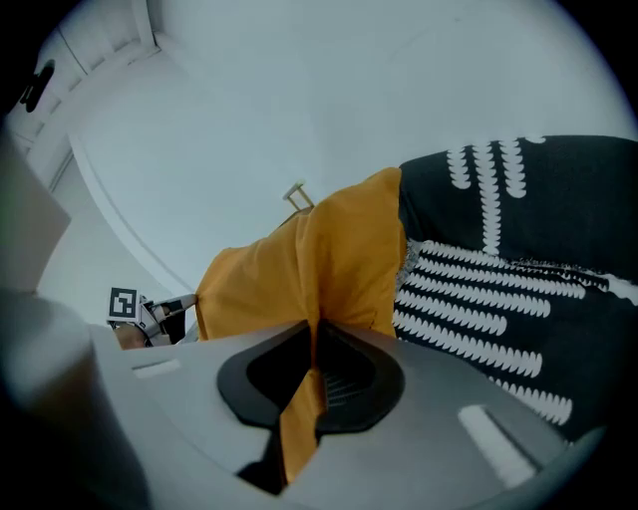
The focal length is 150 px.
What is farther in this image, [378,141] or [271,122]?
[271,122]

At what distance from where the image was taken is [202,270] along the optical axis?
774mm

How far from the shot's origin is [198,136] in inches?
24.86

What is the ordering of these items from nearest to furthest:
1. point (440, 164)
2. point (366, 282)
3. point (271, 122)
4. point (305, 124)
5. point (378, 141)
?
point (366, 282), point (440, 164), point (378, 141), point (305, 124), point (271, 122)

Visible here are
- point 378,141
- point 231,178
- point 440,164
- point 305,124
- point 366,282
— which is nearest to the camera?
point 366,282

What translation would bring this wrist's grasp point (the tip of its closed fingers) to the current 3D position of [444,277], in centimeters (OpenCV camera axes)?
(37.2, 2.0, 25.5)

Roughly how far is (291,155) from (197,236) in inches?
28.61

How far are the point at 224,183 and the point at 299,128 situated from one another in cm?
52.7

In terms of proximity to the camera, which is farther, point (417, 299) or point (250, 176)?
point (250, 176)

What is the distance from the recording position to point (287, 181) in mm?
926

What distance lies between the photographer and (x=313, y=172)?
788 millimetres

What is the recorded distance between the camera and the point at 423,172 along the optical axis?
0.35 meters

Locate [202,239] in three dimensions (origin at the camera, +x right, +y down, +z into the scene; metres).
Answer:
(-0.679, -0.075, 0.756)

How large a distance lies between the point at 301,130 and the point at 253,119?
398mm

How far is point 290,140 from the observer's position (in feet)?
2.25

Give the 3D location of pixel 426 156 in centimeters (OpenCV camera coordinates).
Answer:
(31.2, -27.8, 33.9)

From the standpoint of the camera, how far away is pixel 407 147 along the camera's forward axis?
36.8 centimetres

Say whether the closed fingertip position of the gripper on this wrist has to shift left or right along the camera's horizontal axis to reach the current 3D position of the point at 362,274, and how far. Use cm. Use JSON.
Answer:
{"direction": "right", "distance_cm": 3.9}

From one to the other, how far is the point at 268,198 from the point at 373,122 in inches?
28.25

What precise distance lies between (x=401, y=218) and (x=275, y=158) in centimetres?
84.5

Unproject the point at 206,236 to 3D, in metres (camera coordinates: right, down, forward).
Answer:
(-0.655, -0.092, 0.763)

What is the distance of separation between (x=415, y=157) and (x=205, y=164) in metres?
1.04

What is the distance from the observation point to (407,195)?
412mm

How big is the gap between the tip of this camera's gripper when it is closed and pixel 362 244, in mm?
71

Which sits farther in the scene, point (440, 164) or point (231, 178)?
point (231, 178)

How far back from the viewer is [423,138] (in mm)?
312

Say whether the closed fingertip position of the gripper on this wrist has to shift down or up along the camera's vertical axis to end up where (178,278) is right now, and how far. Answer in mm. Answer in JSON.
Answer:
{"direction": "down", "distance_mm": 106}
